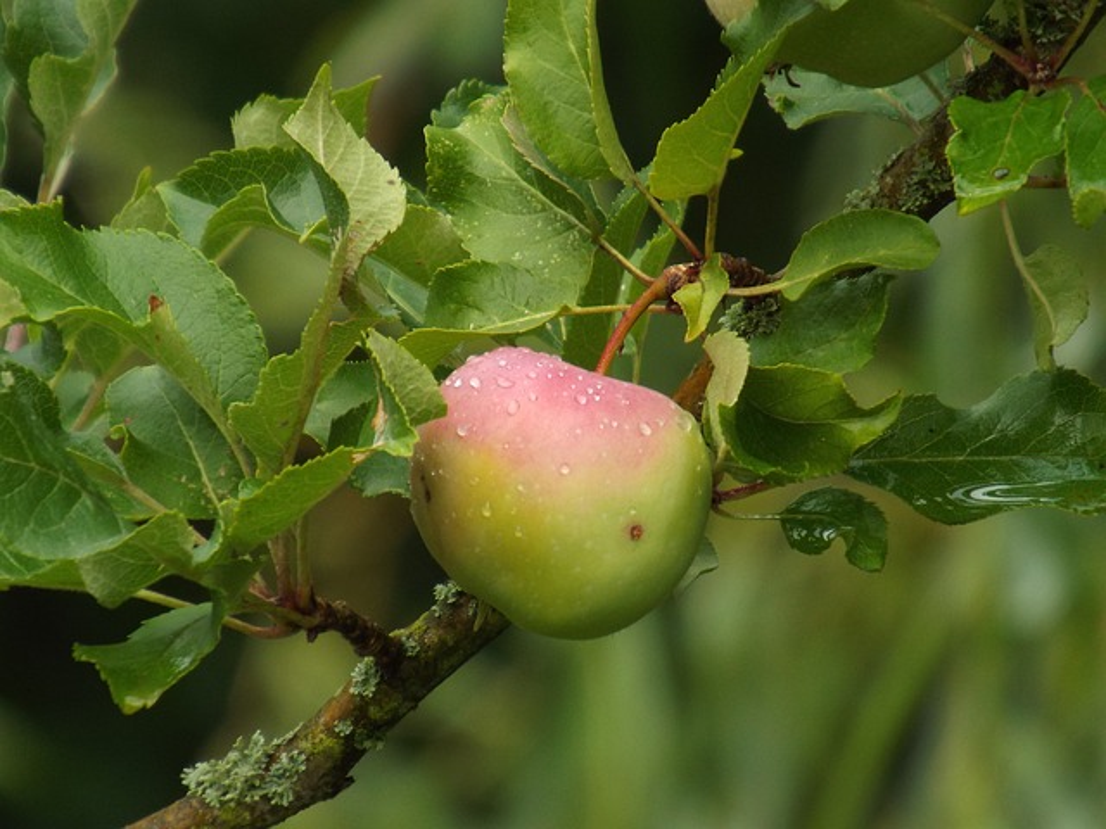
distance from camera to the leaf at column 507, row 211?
61.9 centimetres

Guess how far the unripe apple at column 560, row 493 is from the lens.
56.6 centimetres

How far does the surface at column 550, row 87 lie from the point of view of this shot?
58.9 centimetres

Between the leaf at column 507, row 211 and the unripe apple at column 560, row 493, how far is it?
8.5 centimetres

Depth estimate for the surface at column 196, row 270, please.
58.7 centimetres

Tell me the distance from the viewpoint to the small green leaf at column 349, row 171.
55.5 centimetres

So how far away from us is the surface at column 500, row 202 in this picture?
62.3 centimetres

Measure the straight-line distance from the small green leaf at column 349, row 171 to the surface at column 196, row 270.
5.2 centimetres

